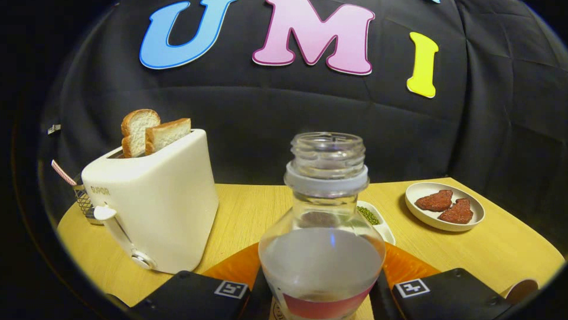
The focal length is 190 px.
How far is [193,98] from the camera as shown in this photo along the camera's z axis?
17.95 inches

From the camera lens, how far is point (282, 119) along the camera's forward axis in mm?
509

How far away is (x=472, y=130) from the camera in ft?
1.929

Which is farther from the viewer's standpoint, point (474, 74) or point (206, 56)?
point (474, 74)

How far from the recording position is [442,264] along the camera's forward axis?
0.172 metres

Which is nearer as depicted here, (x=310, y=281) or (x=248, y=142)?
(x=310, y=281)

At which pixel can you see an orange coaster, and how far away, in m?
[407, 268], 0.073 m

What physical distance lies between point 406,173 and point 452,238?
0.474 m

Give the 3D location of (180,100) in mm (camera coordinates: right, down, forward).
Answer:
(-289, -180, 451)

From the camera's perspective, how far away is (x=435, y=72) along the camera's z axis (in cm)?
52.1

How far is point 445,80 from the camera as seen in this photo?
54.0cm

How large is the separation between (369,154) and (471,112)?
66.6 centimetres

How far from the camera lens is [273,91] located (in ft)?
1.580

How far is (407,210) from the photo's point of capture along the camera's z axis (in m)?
0.338

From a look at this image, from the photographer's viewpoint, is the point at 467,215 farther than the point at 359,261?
Yes

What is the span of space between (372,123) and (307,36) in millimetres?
367

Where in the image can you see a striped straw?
(62, 173)

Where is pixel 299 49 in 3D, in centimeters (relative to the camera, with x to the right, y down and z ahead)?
(2.5, -34.7, 45.0)

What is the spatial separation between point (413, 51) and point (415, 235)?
70.0 centimetres
